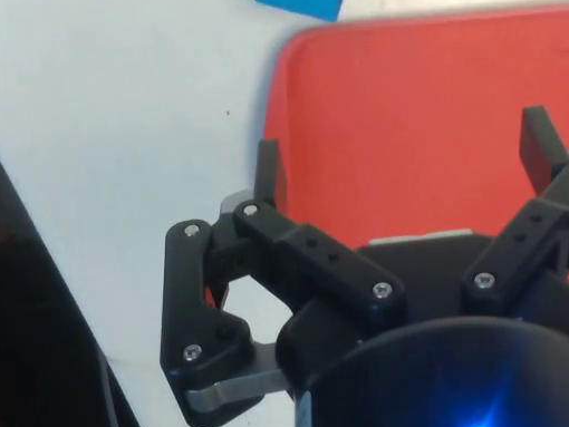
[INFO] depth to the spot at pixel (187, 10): 444 millimeters.
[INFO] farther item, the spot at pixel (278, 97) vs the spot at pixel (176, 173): The spot at pixel (176, 173).
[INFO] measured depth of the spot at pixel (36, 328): 1523 millimeters.
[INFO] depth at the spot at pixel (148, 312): 639 millimeters.
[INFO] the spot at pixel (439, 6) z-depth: 437 millimeters.
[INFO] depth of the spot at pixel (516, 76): 465 millimeters.
